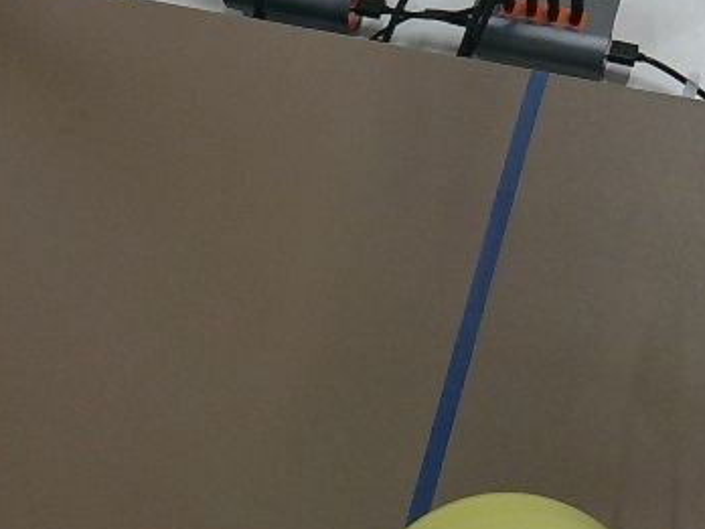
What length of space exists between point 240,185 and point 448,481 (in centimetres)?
19.7

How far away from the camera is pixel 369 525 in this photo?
464 millimetres

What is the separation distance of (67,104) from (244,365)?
0.629 ft

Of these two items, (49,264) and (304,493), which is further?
(49,264)

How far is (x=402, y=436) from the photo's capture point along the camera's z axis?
1.548 feet

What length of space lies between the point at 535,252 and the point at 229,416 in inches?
7.03

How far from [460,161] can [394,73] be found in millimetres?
66

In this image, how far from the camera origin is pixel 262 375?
496mm

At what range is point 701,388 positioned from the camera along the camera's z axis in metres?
0.445

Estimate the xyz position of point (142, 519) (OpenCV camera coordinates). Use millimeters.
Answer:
(-104, 128, 490)

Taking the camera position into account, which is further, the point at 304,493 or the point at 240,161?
the point at 240,161

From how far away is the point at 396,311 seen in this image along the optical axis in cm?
48.9

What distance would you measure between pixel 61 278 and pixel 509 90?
0.266 metres

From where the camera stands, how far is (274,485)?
480mm

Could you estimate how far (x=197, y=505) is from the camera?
0.486 m

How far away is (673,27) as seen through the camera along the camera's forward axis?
60.3cm

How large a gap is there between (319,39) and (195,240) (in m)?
0.134

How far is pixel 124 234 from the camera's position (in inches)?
21.01

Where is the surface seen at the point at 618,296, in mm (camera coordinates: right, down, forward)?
(135, 17, 465)

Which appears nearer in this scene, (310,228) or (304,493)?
(304,493)

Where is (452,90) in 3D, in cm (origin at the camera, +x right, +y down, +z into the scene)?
(5.5, -9.7, 51.4)
